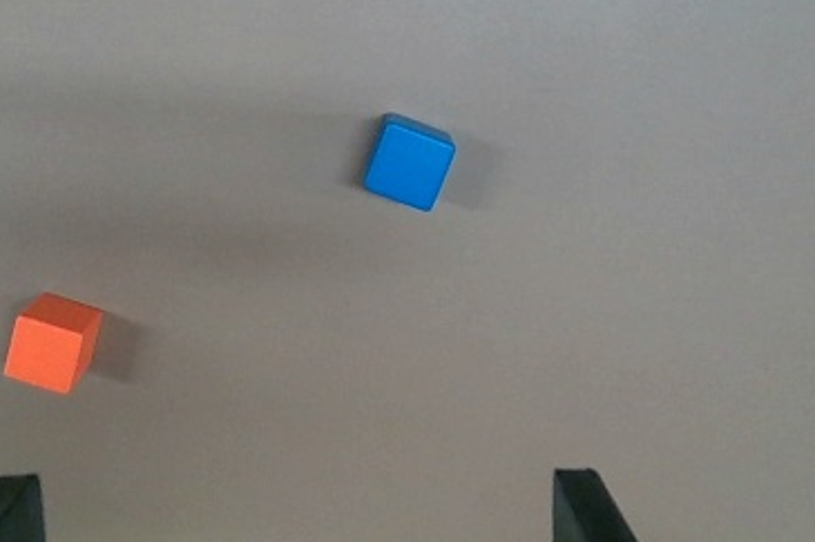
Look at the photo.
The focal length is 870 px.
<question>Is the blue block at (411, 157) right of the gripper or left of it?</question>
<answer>right</answer>
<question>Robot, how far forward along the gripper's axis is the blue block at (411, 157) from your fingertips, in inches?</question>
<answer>16.7</answer>
